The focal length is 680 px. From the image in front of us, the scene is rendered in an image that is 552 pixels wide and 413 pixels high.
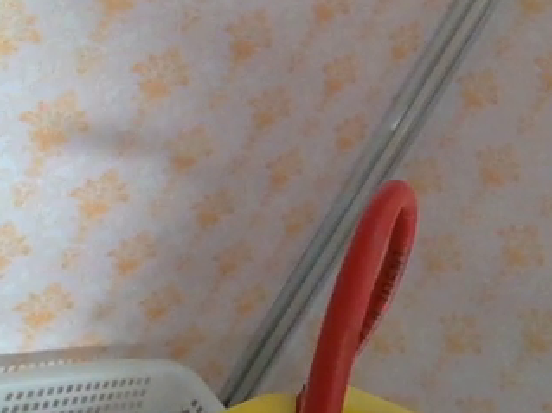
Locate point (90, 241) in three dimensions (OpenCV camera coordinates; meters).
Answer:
(-0.170, 0.031, 0.637)

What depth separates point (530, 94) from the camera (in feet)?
2.422

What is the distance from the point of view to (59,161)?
562 mm

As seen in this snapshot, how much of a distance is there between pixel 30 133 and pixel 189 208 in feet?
0.671

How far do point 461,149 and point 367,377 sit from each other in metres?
0.301

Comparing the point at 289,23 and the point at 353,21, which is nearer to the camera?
the point at 289,23

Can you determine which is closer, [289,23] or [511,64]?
[289,23]

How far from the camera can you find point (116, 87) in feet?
1.816

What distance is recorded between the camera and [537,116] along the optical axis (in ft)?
2.404

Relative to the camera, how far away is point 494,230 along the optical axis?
0.756 m

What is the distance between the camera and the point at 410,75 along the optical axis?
79.9 cm

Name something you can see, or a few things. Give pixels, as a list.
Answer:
- red cable (357, 341)

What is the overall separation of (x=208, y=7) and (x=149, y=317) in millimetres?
359

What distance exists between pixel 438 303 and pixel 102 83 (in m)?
0.462

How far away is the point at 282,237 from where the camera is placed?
83.3 cm

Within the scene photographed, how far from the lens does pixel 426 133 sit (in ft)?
2.669

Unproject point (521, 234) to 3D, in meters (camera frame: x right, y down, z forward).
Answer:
(0.269, 0.030, 0.736)

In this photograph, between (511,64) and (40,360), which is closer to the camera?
(40,360)
